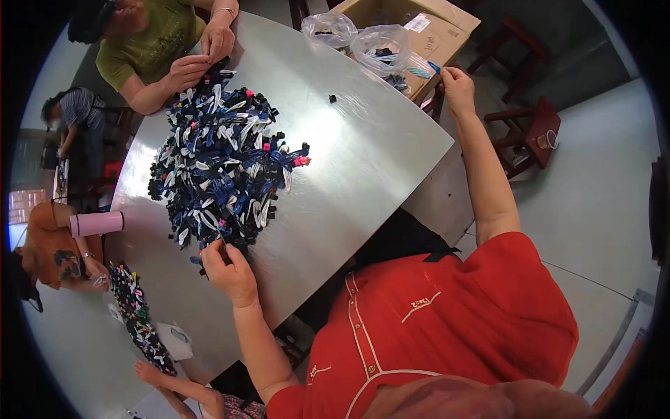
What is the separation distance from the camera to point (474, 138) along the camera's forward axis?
308 mm

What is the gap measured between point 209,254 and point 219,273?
3.5cm

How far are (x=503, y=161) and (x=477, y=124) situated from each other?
0.798 meters

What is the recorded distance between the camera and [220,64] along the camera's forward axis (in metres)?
0.346

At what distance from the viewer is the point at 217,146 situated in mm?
303

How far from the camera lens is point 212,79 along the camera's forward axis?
34.4cm

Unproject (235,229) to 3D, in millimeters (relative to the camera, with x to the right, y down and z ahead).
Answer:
(-185, 31, 347)

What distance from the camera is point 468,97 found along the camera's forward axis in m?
0.303

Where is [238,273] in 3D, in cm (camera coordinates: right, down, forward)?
(-16.8, 10.1, 31.8)

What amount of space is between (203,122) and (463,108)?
0.485 metres

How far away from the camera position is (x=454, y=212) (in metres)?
1.064

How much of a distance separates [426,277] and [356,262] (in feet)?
0.857

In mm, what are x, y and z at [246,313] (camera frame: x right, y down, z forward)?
(-167, 181, 327)

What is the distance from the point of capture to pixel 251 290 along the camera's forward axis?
12.96 inches

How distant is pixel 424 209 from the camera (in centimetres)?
103.7

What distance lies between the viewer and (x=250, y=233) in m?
0.352
